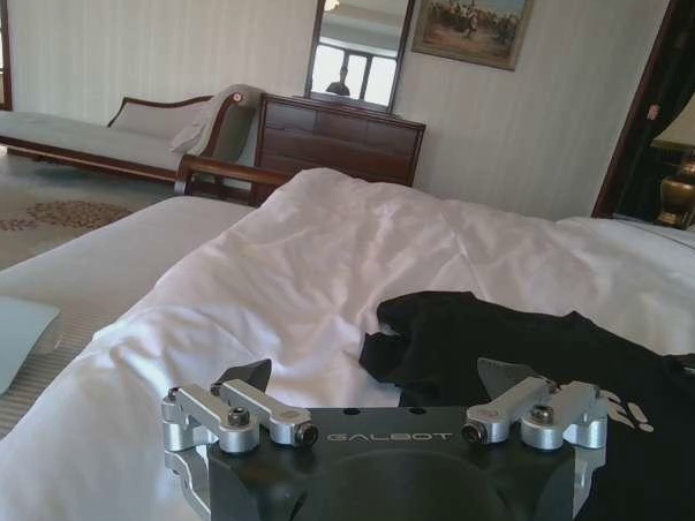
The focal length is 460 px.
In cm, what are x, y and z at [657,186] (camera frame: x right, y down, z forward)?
(233.2, -55.9, 337.5)

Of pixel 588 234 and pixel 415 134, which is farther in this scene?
pixel 415 134

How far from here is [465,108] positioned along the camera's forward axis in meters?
3.494

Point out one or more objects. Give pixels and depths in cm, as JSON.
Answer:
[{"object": "shirt", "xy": [499, 340], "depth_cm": 59.3}]

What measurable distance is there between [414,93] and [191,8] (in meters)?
1.782

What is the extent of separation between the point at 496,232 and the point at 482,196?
2.553 m

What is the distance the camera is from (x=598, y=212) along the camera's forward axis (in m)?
3.527

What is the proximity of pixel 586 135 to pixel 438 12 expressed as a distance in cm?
146.7

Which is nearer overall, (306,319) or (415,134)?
(306,319)

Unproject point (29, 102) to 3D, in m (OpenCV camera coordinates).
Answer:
(-2.571, -1.281, 3.675)

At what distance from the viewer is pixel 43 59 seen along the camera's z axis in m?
3.568

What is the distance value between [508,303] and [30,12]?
168.92 inches

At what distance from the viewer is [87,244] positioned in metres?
1.113

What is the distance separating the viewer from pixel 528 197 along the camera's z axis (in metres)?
3.658

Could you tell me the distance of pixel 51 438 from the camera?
28.4cm

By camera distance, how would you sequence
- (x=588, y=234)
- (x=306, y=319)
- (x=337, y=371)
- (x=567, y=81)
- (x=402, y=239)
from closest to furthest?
(x=337, y=371) < (x=306, y=319) < (x=402, y=239) < (x=588, y=234) < (x=567, y=81)

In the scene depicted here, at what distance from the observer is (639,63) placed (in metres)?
3.330

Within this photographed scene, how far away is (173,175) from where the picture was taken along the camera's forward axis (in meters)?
3.071
